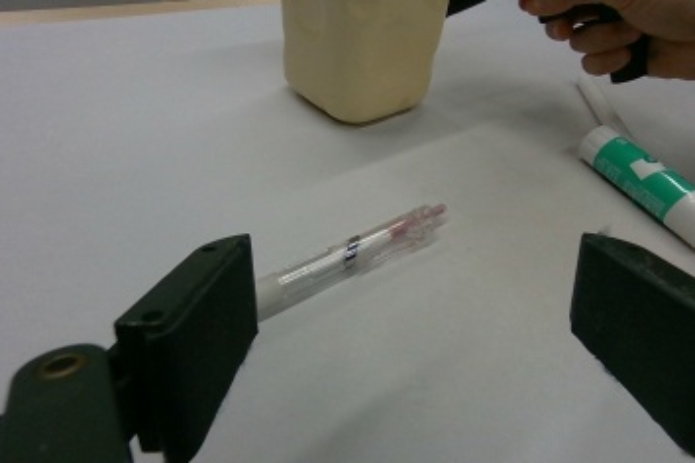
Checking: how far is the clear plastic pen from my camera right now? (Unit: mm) 174
